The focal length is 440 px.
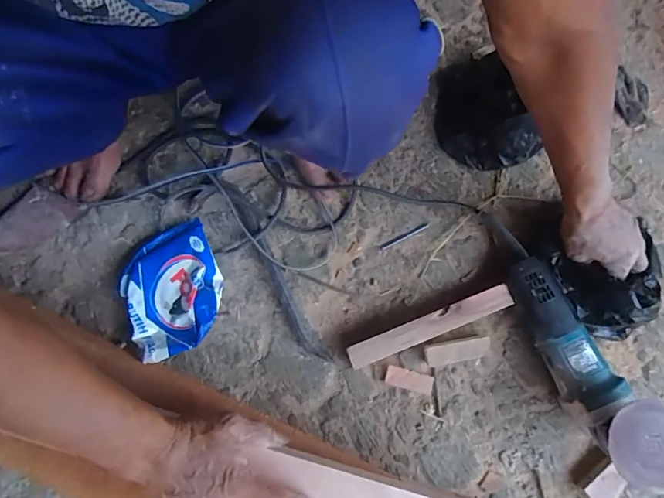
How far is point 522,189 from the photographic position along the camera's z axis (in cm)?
62.8

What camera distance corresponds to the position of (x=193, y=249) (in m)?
0.568

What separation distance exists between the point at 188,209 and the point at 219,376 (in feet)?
0.765

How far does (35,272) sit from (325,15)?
561 mm

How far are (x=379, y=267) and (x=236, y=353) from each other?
224mm

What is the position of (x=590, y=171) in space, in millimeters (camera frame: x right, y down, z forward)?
(269, -81, 453)

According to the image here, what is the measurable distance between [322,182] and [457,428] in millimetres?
369

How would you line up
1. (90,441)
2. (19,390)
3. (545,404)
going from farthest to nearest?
(545,404) > (90,441) > (19,390)

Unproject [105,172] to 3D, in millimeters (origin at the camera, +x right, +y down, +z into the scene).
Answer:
(-305, -104, 588)

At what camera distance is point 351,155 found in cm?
27.0

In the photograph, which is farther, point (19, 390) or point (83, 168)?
point (83, 168)

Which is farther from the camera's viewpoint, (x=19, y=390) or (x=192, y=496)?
(x=192, y=496)

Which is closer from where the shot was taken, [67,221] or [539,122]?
[539,122]

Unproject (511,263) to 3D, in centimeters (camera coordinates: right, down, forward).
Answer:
(23.8, 1.9, 58.0)

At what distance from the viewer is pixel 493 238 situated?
1.993 feet

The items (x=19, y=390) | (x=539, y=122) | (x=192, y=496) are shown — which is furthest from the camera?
(x=539, y=122)

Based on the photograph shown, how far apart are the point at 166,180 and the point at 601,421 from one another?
62.6cm

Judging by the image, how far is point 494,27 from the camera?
362 millimetres

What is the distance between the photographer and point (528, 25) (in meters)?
0.333

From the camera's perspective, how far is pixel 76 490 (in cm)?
46.4

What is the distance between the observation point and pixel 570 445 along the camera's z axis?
0.560 meters

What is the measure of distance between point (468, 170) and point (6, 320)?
0.557 meters

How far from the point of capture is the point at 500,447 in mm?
560
